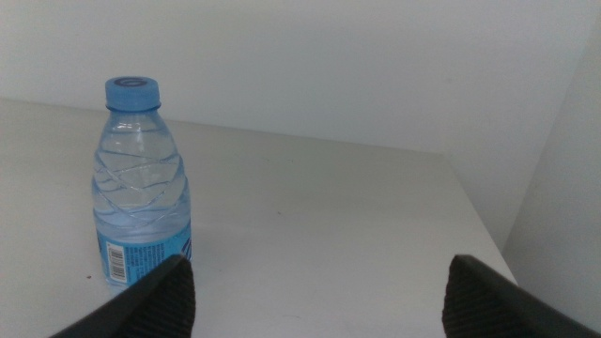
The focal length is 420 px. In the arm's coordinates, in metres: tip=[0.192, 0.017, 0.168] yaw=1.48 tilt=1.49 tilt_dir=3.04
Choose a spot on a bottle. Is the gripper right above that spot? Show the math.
Bottle: at (141, 193)
Going straight down, the gripper lands: below the picture
Gap right in the picture ~ -0.105 m
Gap up in the picture ~ 0.151 m
Picture right, in the arm's axes = (cos(yaw), sin(yaw)) = (cos(1.48), sin(1.48)) = (0.091, 0.996)
Picture up, in the arm's axes = (-sin(yaw), cos(yaw)) = (-0.996, 0.091)
Move = gap right * picture right + gap up * picture up = -0.105 * (0.091, 0.996) + 0.151 * (-0.996, 0.091) = (-0.160, -0.091) m
Target = tip + move = (0.192, 0.017) + (-0.160, -0.091) = (0.032, -0.074) m
Distance to move = sqrt((-0.160)**2 + (-0.091)**2) = 0.184 m
Lined up (within 0.02 m)? 0.184 >= 0.02, so no
